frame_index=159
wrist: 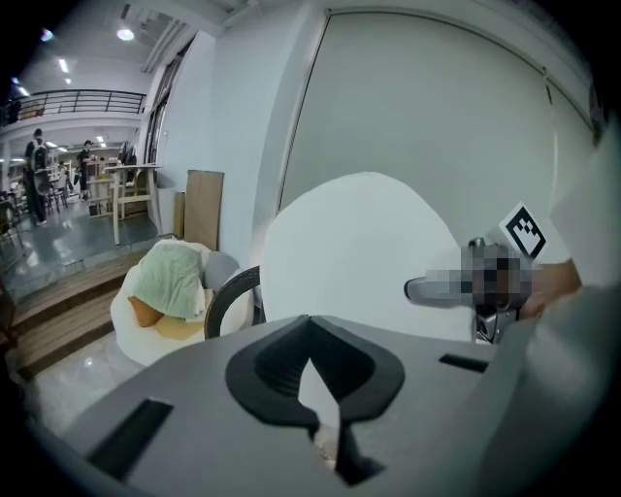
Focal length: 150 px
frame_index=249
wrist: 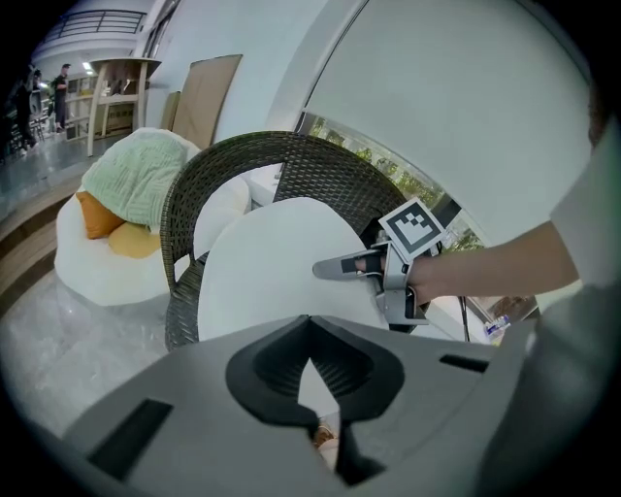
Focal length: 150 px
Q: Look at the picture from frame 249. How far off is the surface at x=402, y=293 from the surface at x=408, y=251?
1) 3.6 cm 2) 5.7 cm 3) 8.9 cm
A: 2) 5.7 cm
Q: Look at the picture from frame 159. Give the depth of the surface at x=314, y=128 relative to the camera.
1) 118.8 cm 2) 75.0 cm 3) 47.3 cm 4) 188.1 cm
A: 2) 75.0 cm
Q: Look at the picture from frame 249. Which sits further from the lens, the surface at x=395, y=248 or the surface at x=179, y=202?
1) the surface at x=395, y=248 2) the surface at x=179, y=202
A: 2) the surface at x=179, y=202
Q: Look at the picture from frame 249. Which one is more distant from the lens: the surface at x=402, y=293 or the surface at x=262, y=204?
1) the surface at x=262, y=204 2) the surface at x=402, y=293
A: 1) the surface at x=262, y=204
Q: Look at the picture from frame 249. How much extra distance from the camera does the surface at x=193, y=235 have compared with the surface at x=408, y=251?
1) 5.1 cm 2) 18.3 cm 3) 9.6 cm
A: 3) 9.6 cm
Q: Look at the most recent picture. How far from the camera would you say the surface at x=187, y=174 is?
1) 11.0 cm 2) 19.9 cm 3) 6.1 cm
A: 2) 19.9 cm
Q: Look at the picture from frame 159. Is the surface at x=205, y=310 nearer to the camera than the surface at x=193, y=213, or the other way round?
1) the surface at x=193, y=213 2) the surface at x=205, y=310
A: 2) the surface at x=205, y=310
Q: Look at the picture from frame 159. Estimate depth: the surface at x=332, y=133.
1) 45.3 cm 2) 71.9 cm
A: 2) 71.9 cm
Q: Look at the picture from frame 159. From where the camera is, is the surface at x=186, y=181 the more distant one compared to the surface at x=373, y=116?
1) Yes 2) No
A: 1) Yes
